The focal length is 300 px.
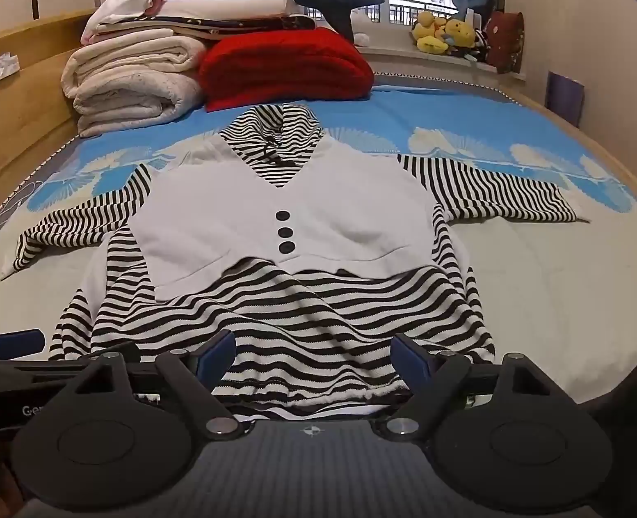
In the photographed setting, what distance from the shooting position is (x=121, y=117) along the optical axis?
89.3 cm

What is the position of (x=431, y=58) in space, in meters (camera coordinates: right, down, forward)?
(0.577, -1.014, 1.244)

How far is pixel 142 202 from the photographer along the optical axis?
1.611ft

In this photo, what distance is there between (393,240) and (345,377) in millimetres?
188

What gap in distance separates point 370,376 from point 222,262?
219 mm

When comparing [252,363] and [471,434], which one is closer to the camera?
[471,434]

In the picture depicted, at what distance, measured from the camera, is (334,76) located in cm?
88.6

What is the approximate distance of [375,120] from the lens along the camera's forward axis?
79.3cm

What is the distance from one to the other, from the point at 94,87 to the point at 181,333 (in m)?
1.12

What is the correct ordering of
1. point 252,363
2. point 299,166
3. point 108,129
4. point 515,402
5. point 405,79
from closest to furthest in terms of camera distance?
point 515,402 < point 252,363 < point 299,166 < point 108,129 < point 405,79

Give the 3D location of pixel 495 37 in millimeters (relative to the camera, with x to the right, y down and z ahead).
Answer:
(973, -1213, 1142)

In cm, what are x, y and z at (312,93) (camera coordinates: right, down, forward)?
(-1.7, -56.3, 94.2)

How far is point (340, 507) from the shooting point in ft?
0.12

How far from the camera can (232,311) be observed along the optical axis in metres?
0.31

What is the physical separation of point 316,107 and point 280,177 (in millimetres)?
489

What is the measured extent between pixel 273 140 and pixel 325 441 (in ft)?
2.19

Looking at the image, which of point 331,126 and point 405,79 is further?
point 405,79

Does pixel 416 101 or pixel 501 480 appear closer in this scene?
pixel 501 480

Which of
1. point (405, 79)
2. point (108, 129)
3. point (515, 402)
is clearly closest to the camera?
point (515, 402)

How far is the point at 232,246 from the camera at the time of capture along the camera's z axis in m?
0.39

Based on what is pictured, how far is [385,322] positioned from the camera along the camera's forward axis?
29.8 centimetres

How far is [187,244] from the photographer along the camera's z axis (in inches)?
15.72

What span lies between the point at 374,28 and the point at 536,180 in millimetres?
1239
